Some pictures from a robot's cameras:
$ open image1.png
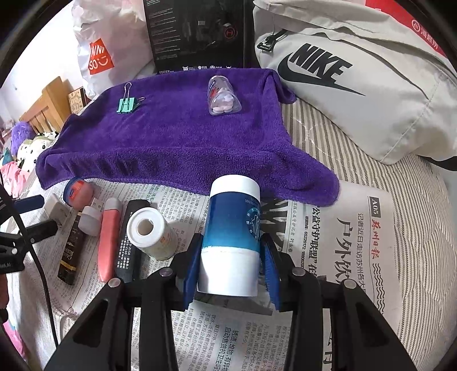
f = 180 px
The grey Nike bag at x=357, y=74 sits 13 centimetres from the camera.
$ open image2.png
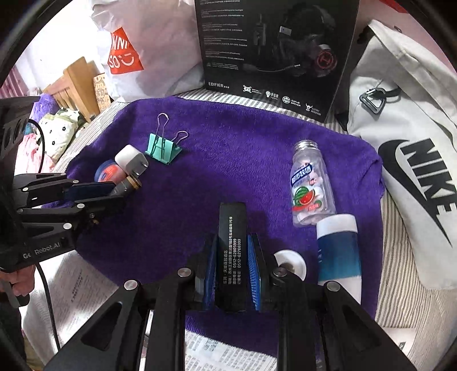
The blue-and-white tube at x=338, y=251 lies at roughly 10 centimetres from the camera.
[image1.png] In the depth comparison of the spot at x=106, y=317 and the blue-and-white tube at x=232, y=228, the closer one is the spot at x=106, y=317.
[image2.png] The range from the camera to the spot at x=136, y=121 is 21 centimetres.
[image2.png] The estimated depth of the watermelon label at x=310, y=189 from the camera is 13 centimetres.
